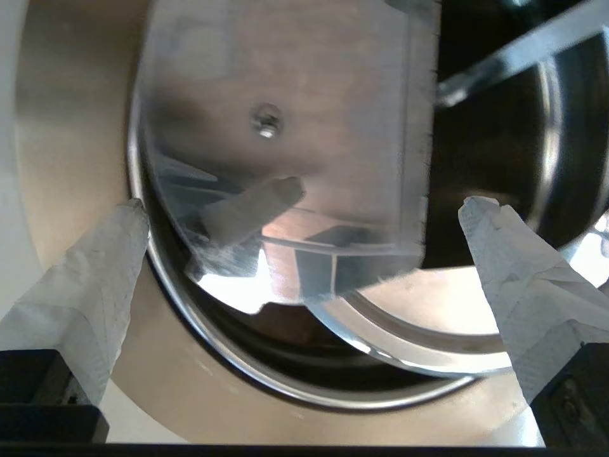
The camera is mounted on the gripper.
Q: Camera-to-pixel column 25, row 24 range? [mm] Tell me briefly.
A: The camera sees pixel column 25, row 24 at a depth of 130 mm.
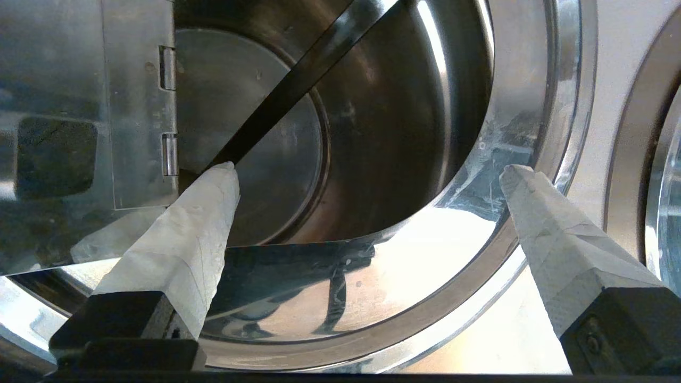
Q: Camera-to-pixel column 647, row 34 range? [mm] Tell me briefly.
A: The camera sees pixel column 647, row 34 at a depth of 196 mm.
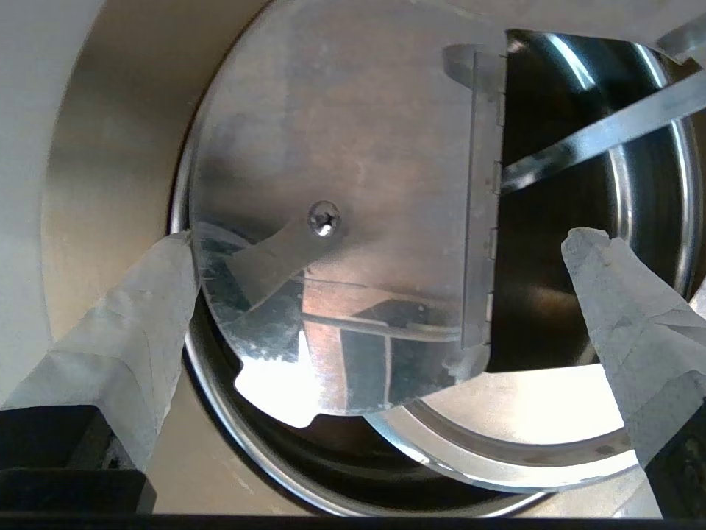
Q: Camera-to-pixel column 166, row 481 range? [mm] Tell me briefly.
A: The camera sees pixel column 166, row 481 at a depth of 166 mm.
